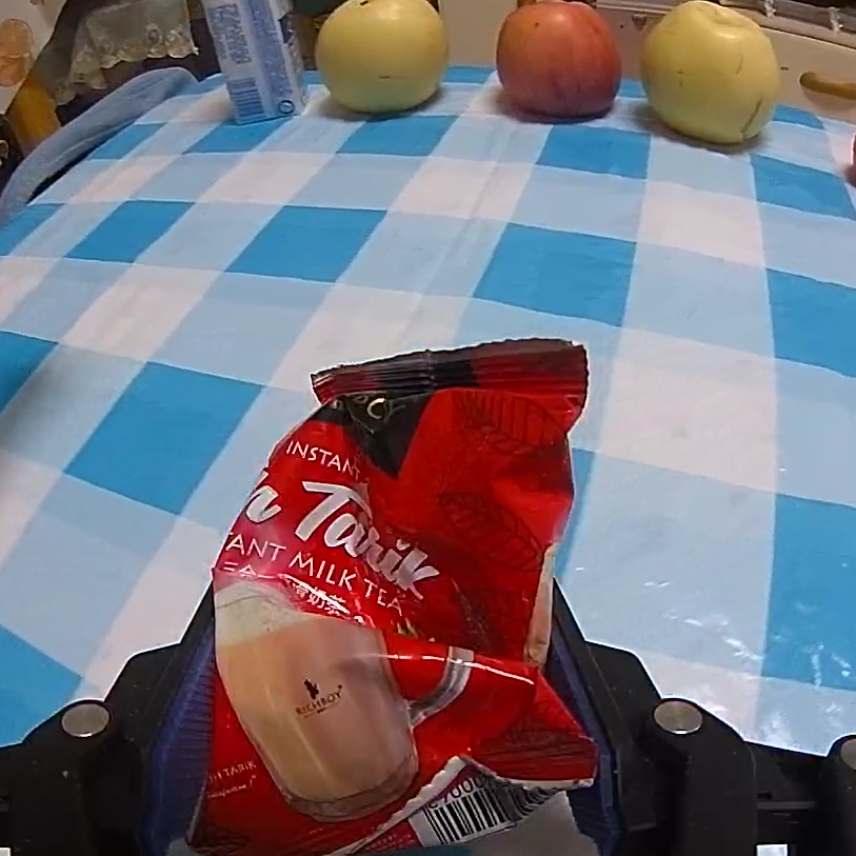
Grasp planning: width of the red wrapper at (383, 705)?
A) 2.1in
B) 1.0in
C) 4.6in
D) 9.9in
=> A)
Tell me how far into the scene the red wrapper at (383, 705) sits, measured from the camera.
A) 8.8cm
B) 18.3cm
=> A)
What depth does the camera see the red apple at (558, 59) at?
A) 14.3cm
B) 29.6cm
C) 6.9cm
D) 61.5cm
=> B)
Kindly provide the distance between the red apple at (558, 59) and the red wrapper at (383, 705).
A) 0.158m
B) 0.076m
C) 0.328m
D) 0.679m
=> C)
